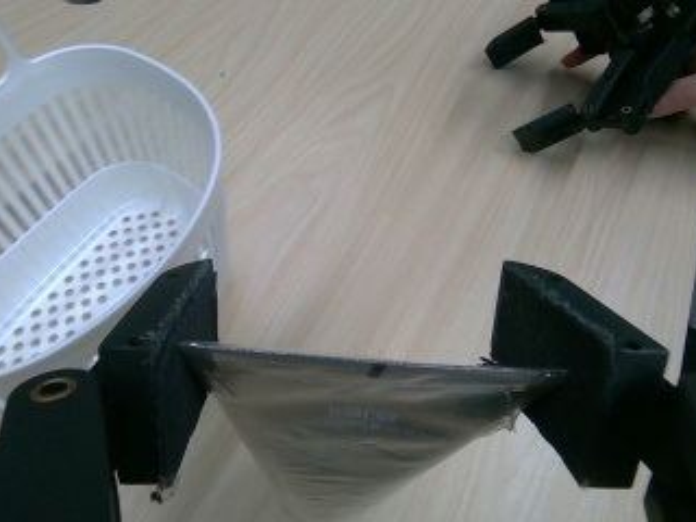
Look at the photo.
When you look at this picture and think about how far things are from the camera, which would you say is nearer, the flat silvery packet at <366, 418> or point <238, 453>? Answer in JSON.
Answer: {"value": "flat silvery packet at <366, 418>"}
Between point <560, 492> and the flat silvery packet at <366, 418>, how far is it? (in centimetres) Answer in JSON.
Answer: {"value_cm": 20.1}
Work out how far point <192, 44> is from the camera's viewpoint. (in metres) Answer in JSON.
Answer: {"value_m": 0.370}
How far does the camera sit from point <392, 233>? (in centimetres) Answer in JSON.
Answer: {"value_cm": 29.8}
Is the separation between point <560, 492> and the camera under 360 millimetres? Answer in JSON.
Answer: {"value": true}
